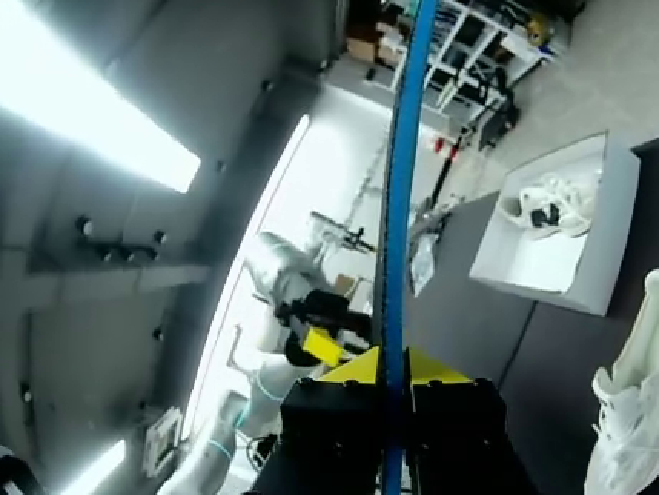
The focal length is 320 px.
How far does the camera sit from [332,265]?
4.623 metres

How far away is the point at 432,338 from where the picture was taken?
1.049 metres

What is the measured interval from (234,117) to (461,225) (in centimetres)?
417.4

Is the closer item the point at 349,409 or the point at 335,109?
the point at 349,409

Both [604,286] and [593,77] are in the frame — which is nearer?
[604,286]

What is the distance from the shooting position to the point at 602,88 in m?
1.477

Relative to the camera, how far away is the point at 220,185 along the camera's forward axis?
4.953 m

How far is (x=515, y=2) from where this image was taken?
217.3cm

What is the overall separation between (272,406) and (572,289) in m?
0.683

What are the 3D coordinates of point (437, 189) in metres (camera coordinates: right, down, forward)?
(1.631, -0.888, 4.744)

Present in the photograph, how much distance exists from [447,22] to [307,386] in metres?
3.802

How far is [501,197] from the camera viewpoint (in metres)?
0.716

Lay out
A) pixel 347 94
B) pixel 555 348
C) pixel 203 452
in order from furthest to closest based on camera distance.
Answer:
pixel 347 94
pixel 203 452
pixel 555 348

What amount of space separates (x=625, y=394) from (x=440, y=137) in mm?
5037

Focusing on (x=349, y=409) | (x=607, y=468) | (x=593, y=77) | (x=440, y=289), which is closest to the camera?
(x=349, y=409)

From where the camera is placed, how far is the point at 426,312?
1223mm

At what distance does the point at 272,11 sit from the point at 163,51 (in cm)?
194.5

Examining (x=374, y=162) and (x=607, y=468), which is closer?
(x=607, y=468)

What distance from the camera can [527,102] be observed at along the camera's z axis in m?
2.772

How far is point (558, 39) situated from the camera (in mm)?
2080

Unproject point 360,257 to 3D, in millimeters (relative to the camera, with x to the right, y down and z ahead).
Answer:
(430, 139, 4586)

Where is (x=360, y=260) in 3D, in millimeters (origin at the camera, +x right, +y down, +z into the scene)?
(430, 183, 4589)

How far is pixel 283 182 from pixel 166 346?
3486mm
